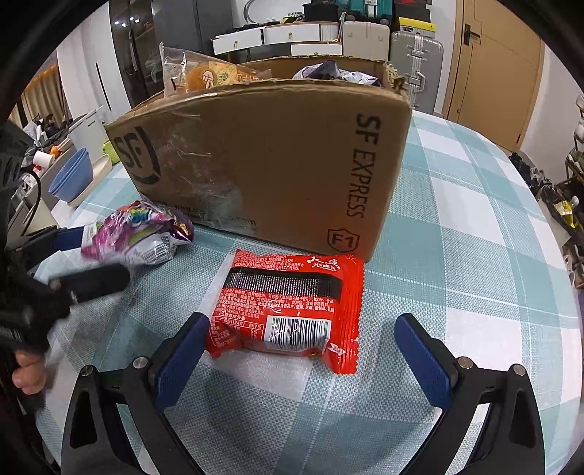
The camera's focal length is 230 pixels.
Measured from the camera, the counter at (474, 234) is 16.5 cm away.
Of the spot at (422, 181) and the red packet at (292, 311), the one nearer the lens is the red packet at (292, 311).
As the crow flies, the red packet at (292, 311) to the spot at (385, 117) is 9.5 cm.
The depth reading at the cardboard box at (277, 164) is 10.3 cm.
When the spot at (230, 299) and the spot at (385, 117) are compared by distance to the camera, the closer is the spot at (385, 117).
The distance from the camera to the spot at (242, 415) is 9.8 cm.
